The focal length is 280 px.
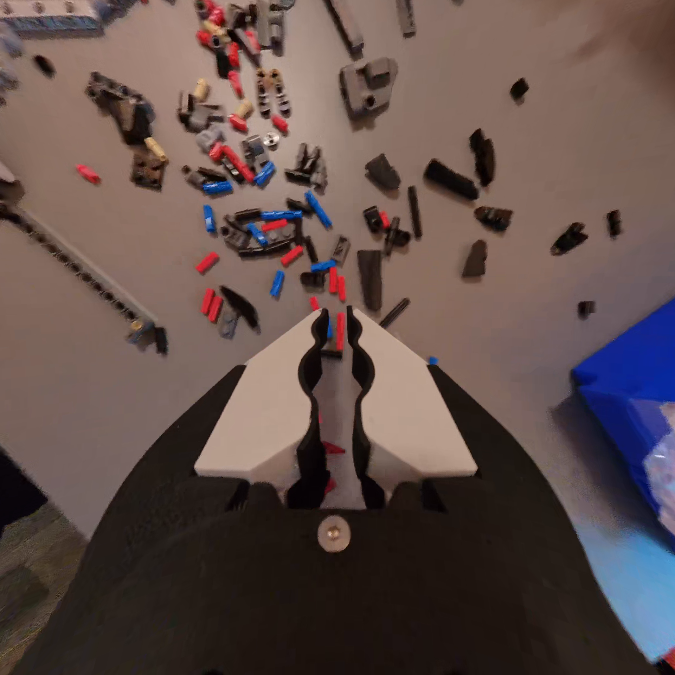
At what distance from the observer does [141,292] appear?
0.176 metres

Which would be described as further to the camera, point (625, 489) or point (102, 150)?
point (625, 489)

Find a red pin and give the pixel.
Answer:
(340, 328)

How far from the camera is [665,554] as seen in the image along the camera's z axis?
208mm

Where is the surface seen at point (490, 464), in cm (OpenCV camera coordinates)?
(3.5, 2.9, 6.5)

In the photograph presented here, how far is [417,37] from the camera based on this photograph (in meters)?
0.174

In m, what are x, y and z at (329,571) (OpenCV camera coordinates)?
(-0.001, 0.037, 0.045)

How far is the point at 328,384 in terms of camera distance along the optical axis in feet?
0.614

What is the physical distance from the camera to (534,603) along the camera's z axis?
0.137 feet

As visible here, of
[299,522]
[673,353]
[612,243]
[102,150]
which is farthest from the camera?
[612,243]

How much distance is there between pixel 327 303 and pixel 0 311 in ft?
0.648

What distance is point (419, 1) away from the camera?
173 millimetres

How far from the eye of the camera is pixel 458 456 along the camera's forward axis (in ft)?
0.219

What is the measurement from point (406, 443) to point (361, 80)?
0.685 feet

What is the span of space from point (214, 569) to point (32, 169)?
0.793ft

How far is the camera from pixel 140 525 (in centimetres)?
5.4

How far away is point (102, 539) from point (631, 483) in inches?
11.96

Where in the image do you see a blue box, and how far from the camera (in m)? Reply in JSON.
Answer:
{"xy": [635, 383], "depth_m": 0.145}

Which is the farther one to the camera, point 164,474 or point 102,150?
point 102,150
